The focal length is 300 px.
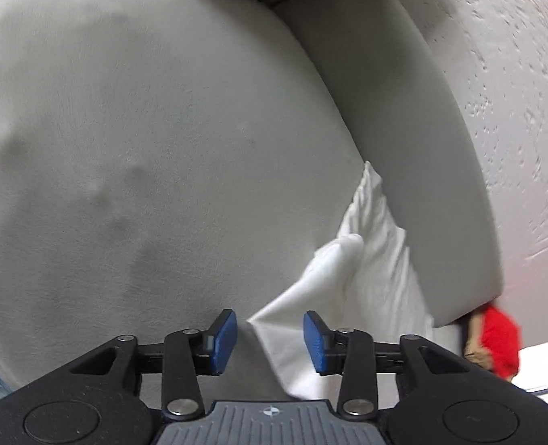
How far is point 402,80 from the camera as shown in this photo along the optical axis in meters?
0.518

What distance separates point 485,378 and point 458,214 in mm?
632

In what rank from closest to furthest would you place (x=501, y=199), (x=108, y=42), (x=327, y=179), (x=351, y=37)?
1. (x=108, y=42)
2. (x=327, y=179)
3. (x=351, y=37)
4. (x=501, y=199)

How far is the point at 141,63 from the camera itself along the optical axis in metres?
0.145

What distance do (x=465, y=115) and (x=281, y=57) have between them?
544 millimetres

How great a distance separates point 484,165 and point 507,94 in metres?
0.204

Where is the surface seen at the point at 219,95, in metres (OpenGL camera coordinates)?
(-0.039, 0.092, -0.199)

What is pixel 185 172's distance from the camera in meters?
0.153

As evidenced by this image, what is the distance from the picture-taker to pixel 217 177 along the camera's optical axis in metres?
0.174

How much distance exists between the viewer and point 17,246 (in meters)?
0.076

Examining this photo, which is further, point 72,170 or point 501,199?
point 501,199

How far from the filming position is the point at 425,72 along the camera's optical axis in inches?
19.99

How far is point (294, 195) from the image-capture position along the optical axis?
24.5cm

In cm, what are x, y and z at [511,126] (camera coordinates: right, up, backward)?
(59.4, 26.0, -54.9)

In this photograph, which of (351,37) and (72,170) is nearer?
(72,170)

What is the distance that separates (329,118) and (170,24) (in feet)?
0.839

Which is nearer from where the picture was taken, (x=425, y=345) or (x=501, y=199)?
(x=425, y=345)

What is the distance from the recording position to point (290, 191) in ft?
0.791

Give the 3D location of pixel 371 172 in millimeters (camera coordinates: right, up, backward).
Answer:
(156, 82, -461)

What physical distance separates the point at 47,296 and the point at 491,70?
856 mm

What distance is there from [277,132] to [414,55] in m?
0.466

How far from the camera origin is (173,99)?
15.9 cm

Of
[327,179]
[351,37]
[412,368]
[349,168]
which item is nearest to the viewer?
[412,368]
